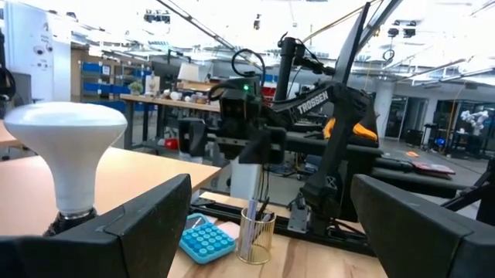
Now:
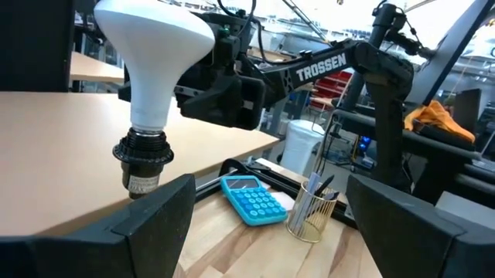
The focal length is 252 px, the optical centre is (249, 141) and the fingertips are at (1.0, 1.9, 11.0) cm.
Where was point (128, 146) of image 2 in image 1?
[58, 230]
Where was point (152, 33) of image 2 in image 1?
[67, 135]
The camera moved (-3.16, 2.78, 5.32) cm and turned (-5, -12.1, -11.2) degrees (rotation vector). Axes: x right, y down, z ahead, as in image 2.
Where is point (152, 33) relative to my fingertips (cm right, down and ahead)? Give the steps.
In image 1: (67, 135)
Lens distortion: small
Corrected for the turn = (67, 135) rotated by (5, 12.1, 11.2) degrees = (142, 88)
Disparity in y = 88 - 33 = 55 px
Pixels from centre = 88 - 141 = -53 px
Depth = (focal length × move down - pixels from centre × move ahead) / disparity = (252 × 2.78 - (-53) × 5.32) / 55 = (700.56 - (-281.96)) / 55 = 982.52 / 55 = 17.9 cm
Right of the camera = (x - centre x) × depth / focal length = (152 - 249) × 17.9 / 252 = -6.9 cm
Down from the camera = (y - centre y) × depth / focal length = (33 - 141) × 17.9 / 252 = -7.7 cm
From the fingertips = (right, down, depth) - fingertips = (-6.9, -7.7, 17.9) - (1.0, 1.9, 11.0) = (-7.9, -9.6, 6.9) cm
Between the fingers? no
